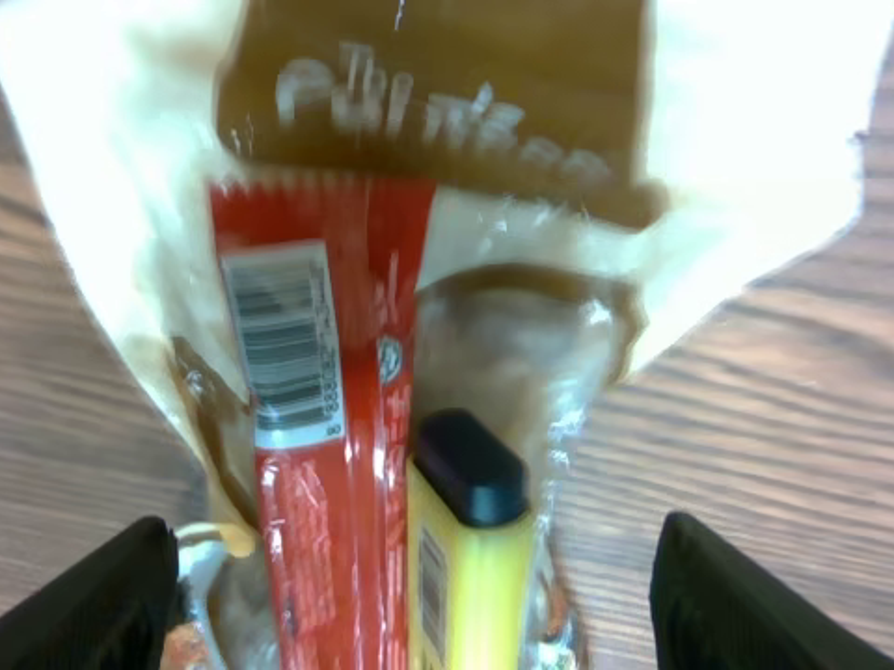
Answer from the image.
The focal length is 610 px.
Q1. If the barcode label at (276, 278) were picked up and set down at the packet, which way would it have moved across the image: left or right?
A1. Right.

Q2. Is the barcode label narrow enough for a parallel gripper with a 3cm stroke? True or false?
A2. True.

